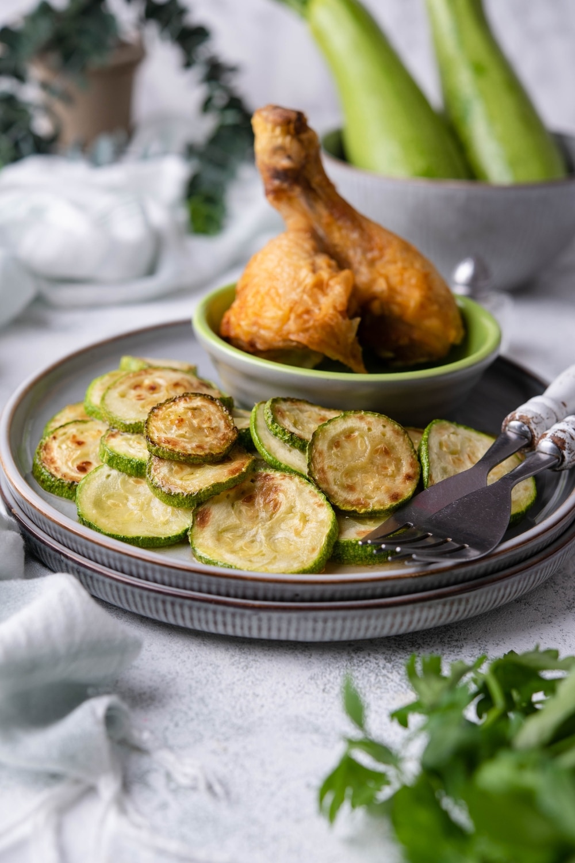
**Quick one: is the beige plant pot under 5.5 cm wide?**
no

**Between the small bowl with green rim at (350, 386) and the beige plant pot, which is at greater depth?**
Looks like the beige plant pot.

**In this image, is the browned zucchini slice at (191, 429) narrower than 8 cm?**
yes

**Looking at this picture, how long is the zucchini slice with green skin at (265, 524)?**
close to 5.5 cm

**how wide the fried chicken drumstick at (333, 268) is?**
Probably around 8.6 cm.

